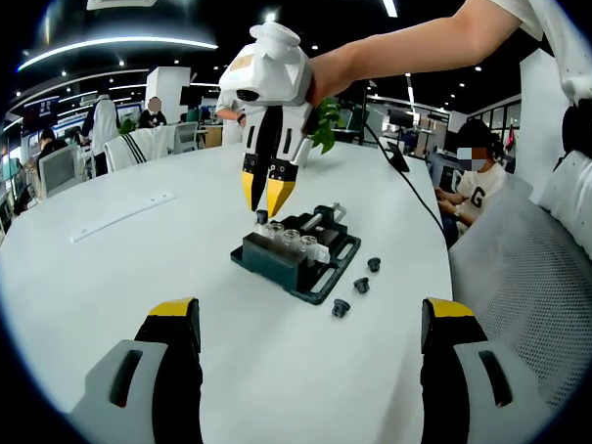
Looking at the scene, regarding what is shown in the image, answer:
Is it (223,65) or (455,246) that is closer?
(455,246)

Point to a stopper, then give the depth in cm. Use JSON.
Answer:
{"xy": [261, 216], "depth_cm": 24.7}

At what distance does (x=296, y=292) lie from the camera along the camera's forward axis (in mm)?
218

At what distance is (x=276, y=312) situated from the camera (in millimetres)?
198

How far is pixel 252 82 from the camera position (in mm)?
141

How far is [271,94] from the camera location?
0.161 metres

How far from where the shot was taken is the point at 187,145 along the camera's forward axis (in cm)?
276.8

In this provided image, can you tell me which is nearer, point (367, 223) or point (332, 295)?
point (332, 295)

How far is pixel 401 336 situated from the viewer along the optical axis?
6.59 inches

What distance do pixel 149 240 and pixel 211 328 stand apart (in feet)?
0.691

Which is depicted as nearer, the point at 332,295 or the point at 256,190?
the point at 332,295

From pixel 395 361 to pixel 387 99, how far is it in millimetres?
6482

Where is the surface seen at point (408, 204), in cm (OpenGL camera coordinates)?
(30.7, 4.5, -50.6)

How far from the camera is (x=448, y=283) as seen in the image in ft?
0.764

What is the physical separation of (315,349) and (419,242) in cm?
28.5

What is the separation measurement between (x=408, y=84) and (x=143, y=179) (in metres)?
6.363

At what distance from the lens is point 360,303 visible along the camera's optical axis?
0.212 metres

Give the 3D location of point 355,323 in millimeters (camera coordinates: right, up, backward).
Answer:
(60, -104, -188)
